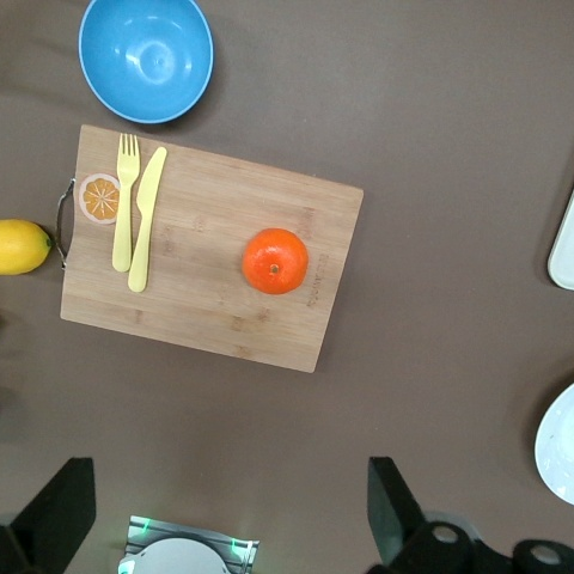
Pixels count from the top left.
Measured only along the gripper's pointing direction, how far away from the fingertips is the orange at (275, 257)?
Approx. 33.8 cm.
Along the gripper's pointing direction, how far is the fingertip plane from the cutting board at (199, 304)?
Roughly 41.0 cm ahead of the tips.
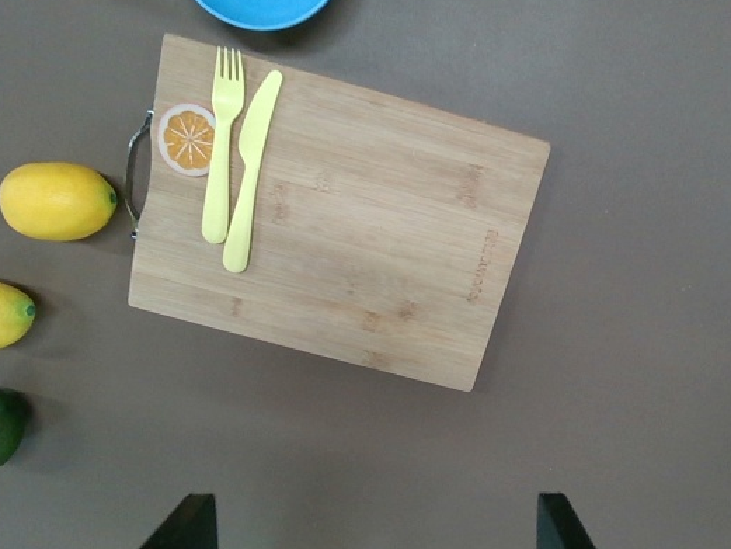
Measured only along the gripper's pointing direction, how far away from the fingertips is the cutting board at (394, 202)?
Approx. 31.6 cm.
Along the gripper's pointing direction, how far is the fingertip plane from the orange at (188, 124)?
Roughly 30.0 cm ahead of the tips.
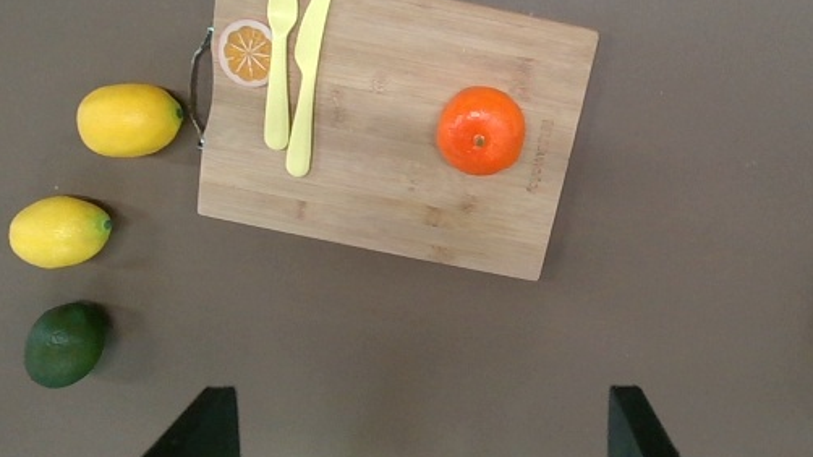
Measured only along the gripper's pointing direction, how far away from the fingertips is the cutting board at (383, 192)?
Approx. 41.3 cm.
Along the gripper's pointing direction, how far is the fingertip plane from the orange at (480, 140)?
Roughly 34.2 cm ahead of the tips.
